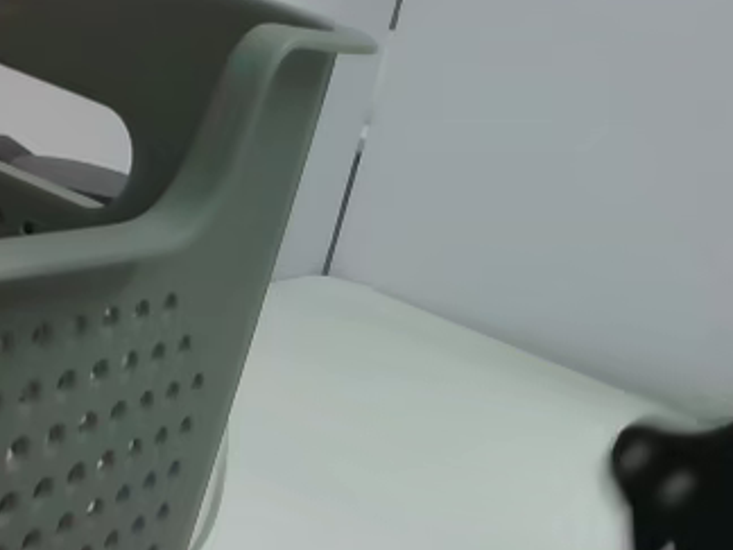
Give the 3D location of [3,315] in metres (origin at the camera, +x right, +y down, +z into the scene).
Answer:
(-0.054, 0.006, 0.206)

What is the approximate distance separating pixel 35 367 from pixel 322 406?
43.5cm

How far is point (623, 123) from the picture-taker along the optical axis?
2.721 feet

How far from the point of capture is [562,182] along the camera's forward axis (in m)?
0.846

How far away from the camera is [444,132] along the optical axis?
0.867 m

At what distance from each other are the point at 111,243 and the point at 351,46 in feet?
0.260

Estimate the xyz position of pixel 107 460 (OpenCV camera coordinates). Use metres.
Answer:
(-0.049, 0.035, 0.258)

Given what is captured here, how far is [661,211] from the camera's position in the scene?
32.65 inches

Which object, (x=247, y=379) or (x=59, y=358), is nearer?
(x=59, y=358)

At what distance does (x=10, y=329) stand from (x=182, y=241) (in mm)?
35

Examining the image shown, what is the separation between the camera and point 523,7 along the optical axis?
839mm

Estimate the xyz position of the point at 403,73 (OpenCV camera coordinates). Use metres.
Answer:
(0.023, -0.125, 0.870)

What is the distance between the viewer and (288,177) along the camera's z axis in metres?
0.284

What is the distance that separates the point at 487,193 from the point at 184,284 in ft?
2.027

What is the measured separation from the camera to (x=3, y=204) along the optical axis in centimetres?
36.5

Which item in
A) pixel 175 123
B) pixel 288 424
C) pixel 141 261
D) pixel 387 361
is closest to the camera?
pixel 141 261

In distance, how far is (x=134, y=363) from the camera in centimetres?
25.2

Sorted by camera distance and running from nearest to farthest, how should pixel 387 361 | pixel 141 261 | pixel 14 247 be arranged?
pixel 14 247 < pixel 141 261 < pixel 387 361

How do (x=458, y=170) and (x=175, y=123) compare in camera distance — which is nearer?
(x=175, y=123)

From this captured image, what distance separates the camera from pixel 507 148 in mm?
854

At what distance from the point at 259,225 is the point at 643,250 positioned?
0.589m

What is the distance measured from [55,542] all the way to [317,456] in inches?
13.37
